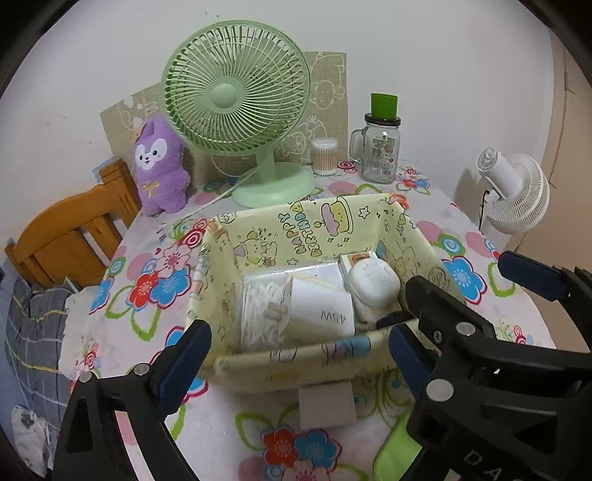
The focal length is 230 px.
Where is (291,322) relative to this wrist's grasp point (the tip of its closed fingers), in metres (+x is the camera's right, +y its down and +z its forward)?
(-0.005, 0.012, 0.032)

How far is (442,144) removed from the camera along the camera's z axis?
20.69 inches

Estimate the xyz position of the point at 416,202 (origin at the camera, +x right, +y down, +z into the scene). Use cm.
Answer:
(22.6, -10.6, 38.3)

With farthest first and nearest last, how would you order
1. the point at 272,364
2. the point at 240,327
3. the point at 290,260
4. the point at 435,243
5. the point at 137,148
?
the point at 137,148 → the point at 435,243 → the point at 290,260 → the point at 240,327 → the point at 272,364

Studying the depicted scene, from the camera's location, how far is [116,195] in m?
0.427

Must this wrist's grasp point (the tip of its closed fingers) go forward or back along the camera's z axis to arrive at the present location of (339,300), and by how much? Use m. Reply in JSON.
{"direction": "forward", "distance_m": 0.057}

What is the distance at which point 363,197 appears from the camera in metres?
0.226

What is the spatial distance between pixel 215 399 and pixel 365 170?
460mm

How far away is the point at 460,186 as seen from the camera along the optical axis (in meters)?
0.642

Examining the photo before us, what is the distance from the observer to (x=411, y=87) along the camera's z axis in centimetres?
40.4

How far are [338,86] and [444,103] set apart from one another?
1.078 feet

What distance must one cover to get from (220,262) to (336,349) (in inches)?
5.64

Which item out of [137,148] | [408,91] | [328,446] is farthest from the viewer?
[408,91]

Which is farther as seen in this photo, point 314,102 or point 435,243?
point 314,102

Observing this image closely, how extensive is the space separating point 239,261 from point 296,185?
0.218m

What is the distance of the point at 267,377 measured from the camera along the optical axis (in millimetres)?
120

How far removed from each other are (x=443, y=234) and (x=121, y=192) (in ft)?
2.296

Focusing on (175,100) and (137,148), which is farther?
(137,148)

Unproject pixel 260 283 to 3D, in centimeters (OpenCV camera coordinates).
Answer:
(-4.5, 2.9, 26.7)

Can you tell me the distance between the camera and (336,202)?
0.741 feet

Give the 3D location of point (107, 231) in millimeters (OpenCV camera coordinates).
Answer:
(-571, -81, 498)

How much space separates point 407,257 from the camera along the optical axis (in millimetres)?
199

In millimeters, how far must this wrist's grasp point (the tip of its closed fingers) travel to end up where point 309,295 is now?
49

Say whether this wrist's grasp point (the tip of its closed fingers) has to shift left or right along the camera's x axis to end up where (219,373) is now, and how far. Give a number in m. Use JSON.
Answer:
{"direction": "left", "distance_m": 0.045}

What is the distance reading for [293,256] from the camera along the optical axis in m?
0.260

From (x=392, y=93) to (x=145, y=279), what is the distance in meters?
0.663

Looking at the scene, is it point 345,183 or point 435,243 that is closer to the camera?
point 435,243
